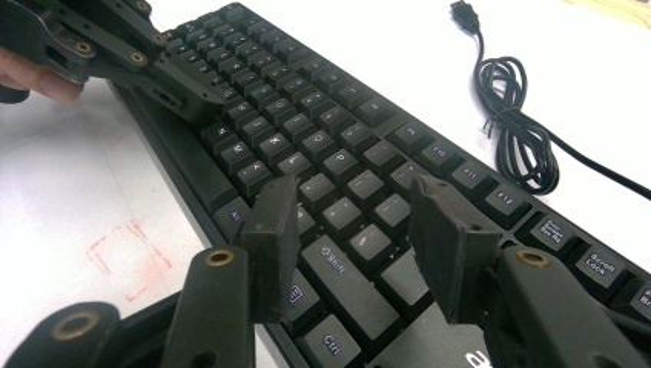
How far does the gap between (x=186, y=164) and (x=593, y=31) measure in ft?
1.089

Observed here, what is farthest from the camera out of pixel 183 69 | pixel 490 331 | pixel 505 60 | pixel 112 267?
pixel 505 60

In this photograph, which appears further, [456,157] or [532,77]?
[532,77]

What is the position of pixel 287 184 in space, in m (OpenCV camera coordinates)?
(-0.011, 0.000, 0.095)

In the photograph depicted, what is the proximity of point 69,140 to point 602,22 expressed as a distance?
1.404ft

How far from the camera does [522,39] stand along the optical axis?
27.0 centimetres

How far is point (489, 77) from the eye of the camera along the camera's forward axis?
22.5 centimetres

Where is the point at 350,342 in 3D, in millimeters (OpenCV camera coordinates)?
(9, 57, 120)

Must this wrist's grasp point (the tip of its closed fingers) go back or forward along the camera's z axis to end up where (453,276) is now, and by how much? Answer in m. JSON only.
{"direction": "back", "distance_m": 0.038}

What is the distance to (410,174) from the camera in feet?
0.529

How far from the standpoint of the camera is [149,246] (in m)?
0.172

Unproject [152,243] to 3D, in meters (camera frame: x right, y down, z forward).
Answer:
(-0.089, 0.031, 0.173)

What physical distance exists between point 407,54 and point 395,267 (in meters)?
0.192

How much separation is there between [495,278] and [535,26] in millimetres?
298

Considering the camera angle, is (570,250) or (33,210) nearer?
(570,250)

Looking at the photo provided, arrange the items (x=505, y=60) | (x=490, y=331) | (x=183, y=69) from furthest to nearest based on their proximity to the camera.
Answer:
(x=505, y=60)
(x=183, y=69)
(x=490, y=331)

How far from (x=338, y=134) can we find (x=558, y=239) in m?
0.113

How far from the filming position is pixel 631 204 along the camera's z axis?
0.172 m

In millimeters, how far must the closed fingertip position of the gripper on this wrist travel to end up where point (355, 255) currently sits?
37

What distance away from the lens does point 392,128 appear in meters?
0.186

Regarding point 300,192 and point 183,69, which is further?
point 183,69

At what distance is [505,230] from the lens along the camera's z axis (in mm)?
144

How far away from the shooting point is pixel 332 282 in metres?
0.133

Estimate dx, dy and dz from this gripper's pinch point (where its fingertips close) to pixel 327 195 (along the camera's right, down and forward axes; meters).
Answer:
(-0.007, -0.001, 0.046)

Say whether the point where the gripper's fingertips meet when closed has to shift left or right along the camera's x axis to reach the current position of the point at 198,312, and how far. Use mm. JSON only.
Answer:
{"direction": "left", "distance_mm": 30}

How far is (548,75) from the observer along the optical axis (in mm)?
240
